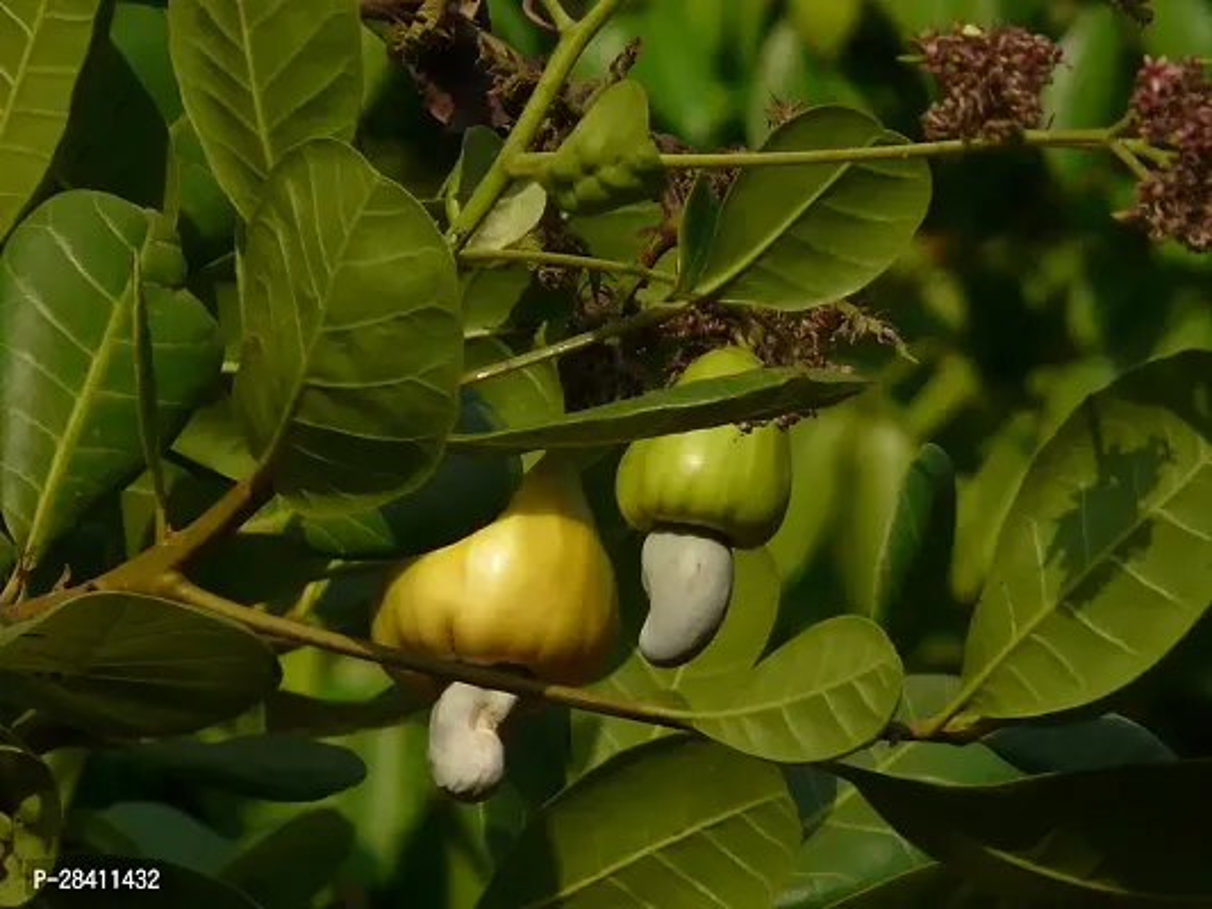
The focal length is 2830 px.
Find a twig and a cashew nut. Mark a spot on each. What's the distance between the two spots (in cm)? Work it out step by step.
Twig: at (856, 153), depth ≈ 61.0 cm
Cashew nut: at (683, 594), depth ≈ 68.6 cm
Offset across the image ≈ 10.5 cm
Depth offset = 68.6 - 61.0 = 7.6 cm
Total distance = √(offset across the image² + depth offset²) = √(10.5² + 7.6²) = 13.0 cm
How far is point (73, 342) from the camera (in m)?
0.672
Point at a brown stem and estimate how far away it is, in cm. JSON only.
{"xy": [417, 657], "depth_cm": 63.1}
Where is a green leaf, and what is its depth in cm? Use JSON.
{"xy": [678, 410], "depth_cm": 58.8}
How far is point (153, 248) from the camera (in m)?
0.665
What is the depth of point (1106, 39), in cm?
90.8
